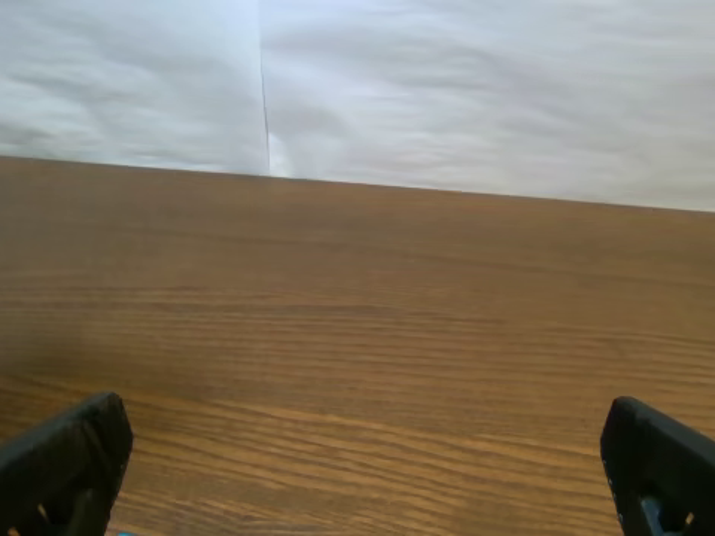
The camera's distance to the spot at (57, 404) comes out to 0.322 meters.
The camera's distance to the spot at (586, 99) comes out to 0.545 meters.
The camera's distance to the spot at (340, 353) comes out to 0.367 meters.
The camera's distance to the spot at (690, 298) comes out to 0.432 meters.
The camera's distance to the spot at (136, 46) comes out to 0.600 meters.
